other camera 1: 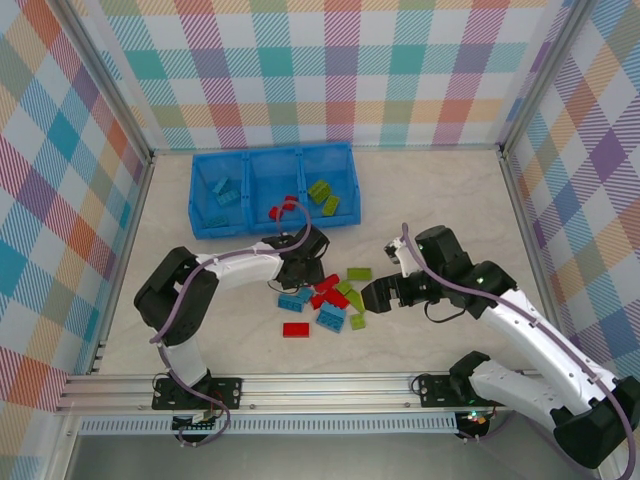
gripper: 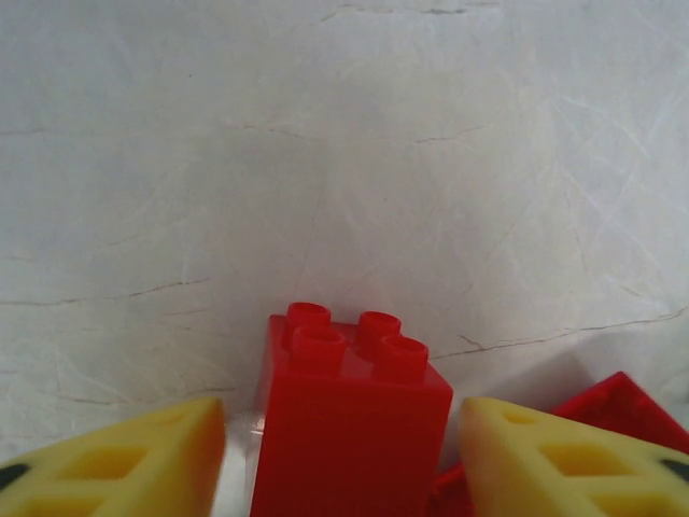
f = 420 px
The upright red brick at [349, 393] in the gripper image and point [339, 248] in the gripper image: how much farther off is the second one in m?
Roughly 0.025 m.
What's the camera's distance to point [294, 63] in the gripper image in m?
Around 0.088 m.
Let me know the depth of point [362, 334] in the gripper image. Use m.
Roughly 0.090 m from the viewpoint.
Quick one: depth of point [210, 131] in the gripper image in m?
It's 0.088 m away.
